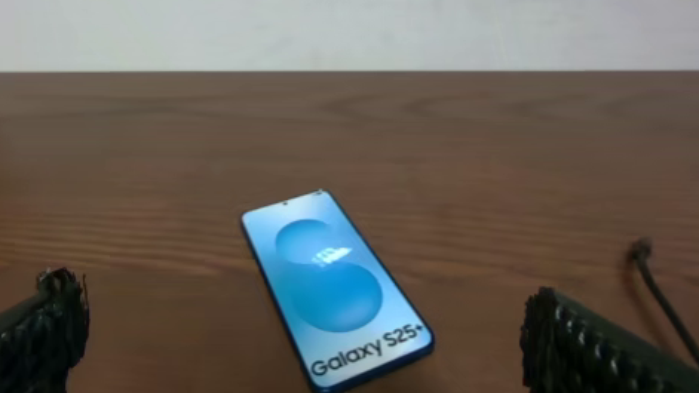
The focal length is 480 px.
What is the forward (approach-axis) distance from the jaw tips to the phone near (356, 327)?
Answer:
0.135 meters
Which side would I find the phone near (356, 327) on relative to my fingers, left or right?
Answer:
right
